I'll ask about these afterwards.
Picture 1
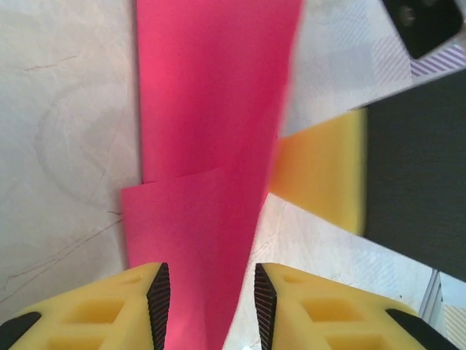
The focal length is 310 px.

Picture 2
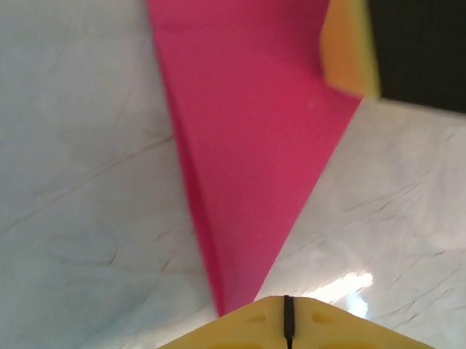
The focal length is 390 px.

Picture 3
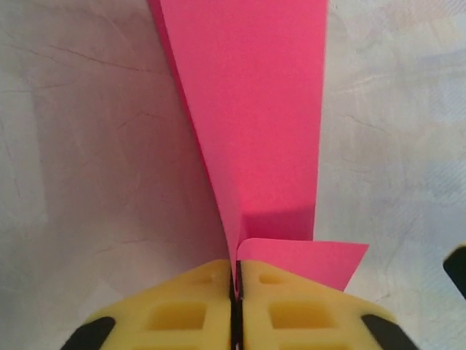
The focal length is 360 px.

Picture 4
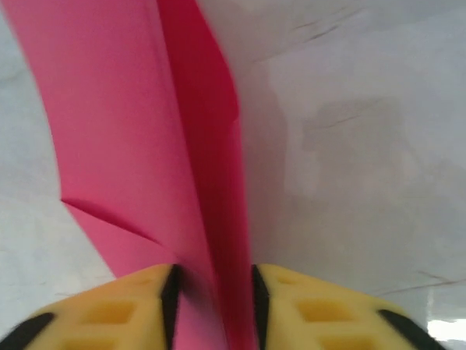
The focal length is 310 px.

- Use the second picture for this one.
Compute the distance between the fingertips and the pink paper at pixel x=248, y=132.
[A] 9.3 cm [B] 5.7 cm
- [B]
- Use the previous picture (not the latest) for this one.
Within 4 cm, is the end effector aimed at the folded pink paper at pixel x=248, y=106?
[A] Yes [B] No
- [A]
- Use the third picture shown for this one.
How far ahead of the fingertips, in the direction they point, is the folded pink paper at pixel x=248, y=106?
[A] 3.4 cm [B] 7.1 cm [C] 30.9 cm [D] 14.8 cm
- [B]
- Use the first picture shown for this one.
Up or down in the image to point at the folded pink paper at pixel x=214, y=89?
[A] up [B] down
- [A]
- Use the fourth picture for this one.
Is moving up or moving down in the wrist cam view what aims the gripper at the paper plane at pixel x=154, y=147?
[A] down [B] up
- [B]
